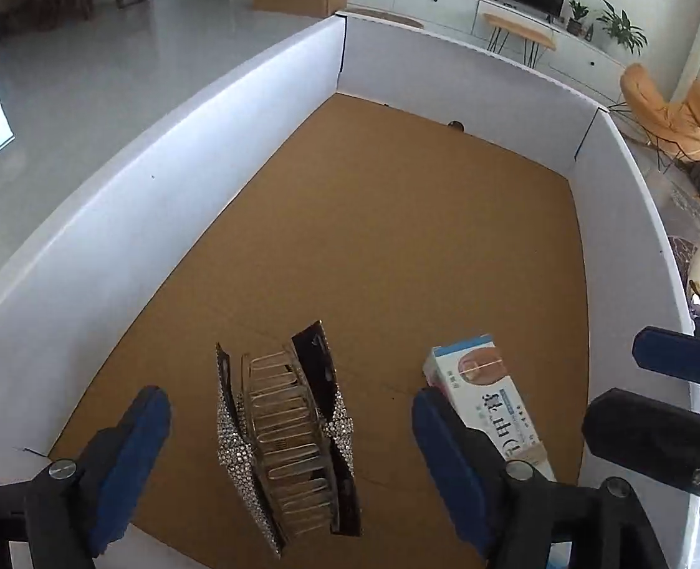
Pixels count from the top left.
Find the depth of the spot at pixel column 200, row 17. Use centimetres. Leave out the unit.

220.8

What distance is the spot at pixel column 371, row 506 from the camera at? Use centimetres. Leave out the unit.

16.7

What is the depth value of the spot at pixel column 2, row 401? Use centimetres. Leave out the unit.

10.9

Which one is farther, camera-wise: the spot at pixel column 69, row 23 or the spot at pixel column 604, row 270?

spot at pixel column 69, row 23

